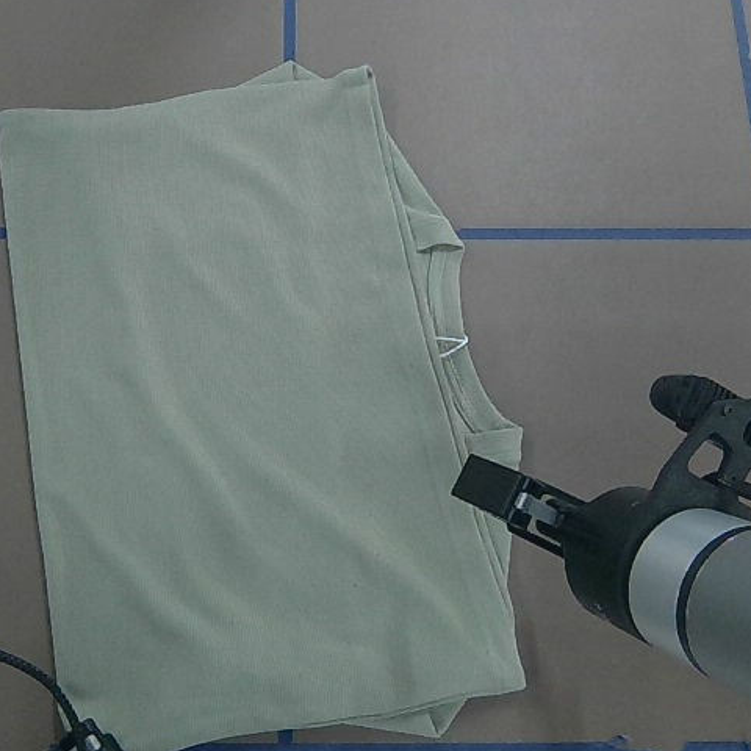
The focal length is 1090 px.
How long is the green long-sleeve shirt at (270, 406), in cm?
52.8
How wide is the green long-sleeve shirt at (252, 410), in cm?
34.1
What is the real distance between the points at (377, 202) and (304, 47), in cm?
17.4
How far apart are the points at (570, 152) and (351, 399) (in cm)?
29.6
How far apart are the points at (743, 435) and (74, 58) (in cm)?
66.1
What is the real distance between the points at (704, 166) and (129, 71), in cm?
50.0
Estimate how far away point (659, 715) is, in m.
0.766
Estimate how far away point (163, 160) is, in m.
0.905
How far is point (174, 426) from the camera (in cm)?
82.3
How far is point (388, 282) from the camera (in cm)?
87.6
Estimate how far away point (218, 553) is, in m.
0.794
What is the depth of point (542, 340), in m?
0.867
